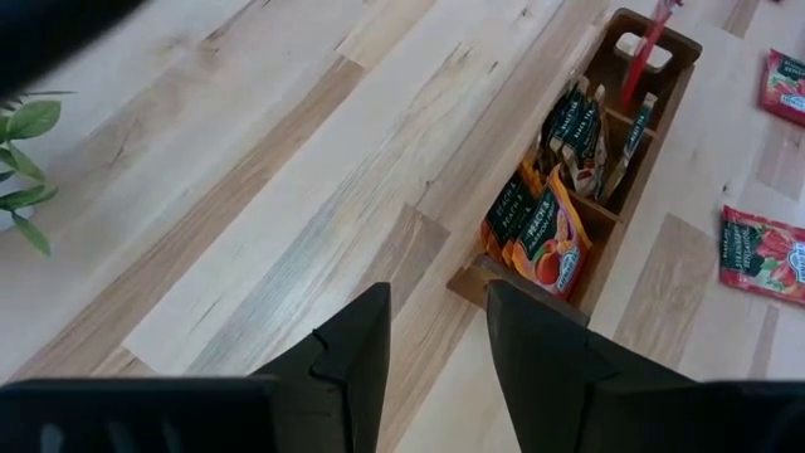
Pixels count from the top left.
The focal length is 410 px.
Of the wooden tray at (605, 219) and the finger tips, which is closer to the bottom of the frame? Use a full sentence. The finger tips are closer to the bottom edge than the wooden tray at (605, 219).
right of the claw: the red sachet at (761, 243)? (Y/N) Y
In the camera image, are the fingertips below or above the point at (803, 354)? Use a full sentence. In the camera image, the fingertips are above the point at (803, 354).
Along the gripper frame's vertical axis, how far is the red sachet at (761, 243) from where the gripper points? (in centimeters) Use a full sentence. The TCP, moving up or down in gripper coordinates to center on the red sachet at (761, 243), needs to go 5.9 cm down.
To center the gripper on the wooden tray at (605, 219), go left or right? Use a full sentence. Horizontally, the wooden tray at (605, 219) is offset from the gripper to the right.
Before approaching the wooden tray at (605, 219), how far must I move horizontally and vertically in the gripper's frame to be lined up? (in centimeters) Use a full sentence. The in-plane displacement from the gripper axis to the wooden tray at (605, 219) amounts to 11.5 cm right and 2.5 cm down.
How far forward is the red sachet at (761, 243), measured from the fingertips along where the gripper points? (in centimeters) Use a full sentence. In the pointing direction, the distance still to close between the jaws and the red sachet at (761, 243) is 19.1 cm.
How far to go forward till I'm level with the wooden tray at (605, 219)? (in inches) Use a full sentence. The fingertips would draw level with the wooden tray at (605, 219) after a forward move of 5.8 in.
